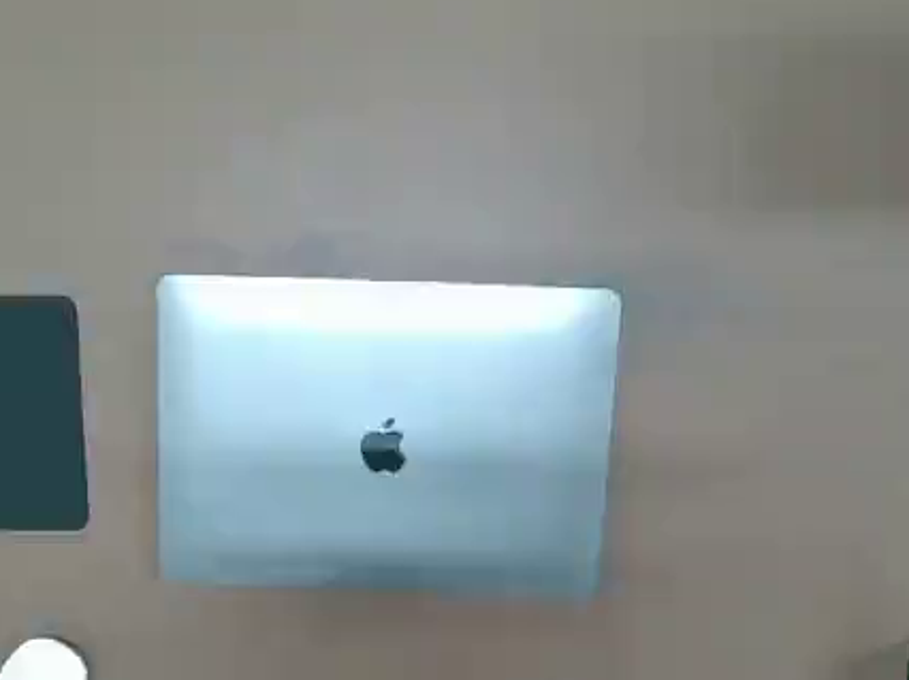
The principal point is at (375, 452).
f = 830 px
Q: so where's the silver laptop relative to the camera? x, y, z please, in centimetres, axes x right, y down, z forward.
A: (-0.9, -1.4, 55.4)
